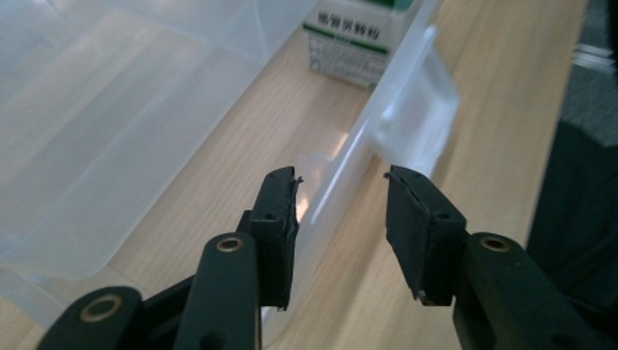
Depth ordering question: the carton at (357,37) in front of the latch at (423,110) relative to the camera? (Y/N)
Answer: N
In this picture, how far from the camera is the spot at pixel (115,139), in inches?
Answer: 10.4
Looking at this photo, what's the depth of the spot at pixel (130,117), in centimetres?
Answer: 27.4
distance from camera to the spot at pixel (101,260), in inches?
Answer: 8.6
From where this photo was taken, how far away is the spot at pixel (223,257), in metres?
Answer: 0.065
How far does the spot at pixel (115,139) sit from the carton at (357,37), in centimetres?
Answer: 21.2
